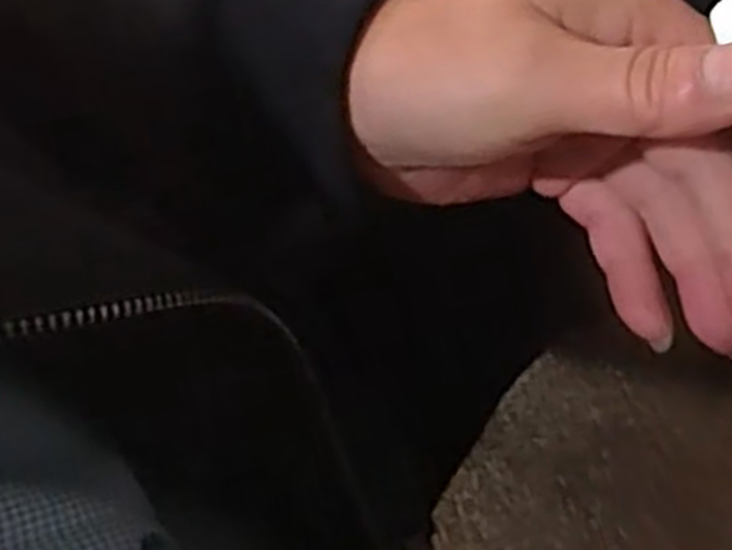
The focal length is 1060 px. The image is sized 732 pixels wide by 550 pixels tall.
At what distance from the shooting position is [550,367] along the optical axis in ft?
2.973

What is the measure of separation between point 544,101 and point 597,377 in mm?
684

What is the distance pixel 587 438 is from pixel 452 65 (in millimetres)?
690

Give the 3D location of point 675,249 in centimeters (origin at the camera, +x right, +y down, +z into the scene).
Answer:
(8.5, -0.7, 28.3)

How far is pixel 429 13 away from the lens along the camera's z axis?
251 mm

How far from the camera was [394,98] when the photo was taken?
0.822 ft

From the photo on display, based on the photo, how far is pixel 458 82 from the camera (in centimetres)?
24.3

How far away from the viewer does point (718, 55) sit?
225 millimetres

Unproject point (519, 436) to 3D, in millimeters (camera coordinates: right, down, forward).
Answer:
(133, 135, 905)

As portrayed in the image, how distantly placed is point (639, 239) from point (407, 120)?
0.264 ft

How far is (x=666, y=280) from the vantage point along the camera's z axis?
28.6cm

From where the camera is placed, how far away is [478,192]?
30.1cm

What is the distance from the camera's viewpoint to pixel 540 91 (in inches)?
9.26

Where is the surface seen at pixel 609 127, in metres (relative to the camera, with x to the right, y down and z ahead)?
(0.055, -0.033, 0.235)

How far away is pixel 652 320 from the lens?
287 millimetres
